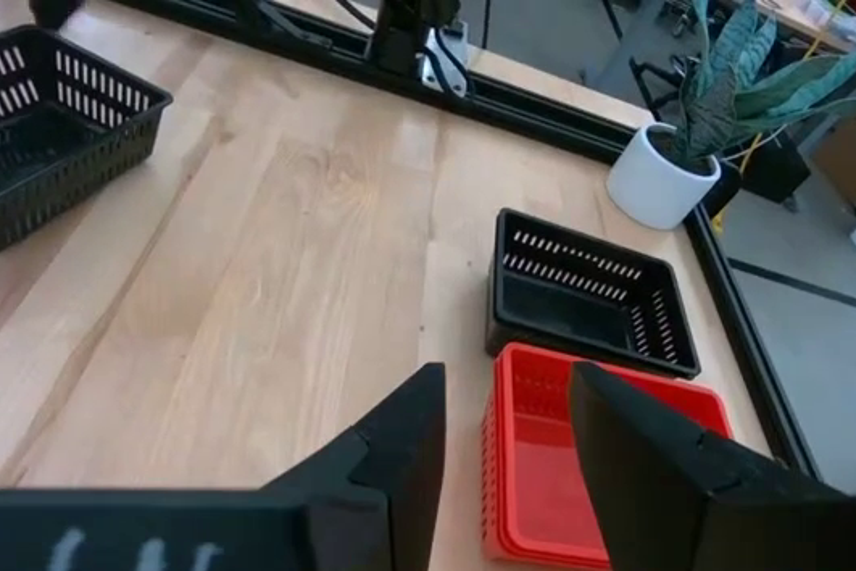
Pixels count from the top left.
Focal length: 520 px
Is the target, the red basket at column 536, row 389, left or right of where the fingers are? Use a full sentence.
The side of the gripper that the red basket at column 536, row 389 is on is the right.
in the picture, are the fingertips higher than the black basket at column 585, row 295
No.
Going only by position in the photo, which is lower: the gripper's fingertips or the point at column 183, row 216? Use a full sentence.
The gripper's fingertips are lower in the photo.
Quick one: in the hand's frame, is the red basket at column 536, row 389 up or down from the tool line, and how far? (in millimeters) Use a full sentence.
For the arm to point straight at the red basket at column 536, row 389, its up/down shift in the gripper's frame is 115 millimeters down.
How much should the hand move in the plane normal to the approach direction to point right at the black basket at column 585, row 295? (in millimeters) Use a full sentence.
In the end effector's frame, pointing the fingers straight at the black basket at column 585, row 295 calls for a shift of 101 millimeters to the right and 103 millimeters down.
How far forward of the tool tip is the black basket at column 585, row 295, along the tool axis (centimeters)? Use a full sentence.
The fingertips would come level with the black basket at column 585, row 295 after a forward move of 32.4 centimeters.
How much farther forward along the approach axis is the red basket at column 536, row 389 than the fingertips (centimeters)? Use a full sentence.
The axial distance from the jaws to the red basket at column 536, row 389 is 19.0 centimeters.
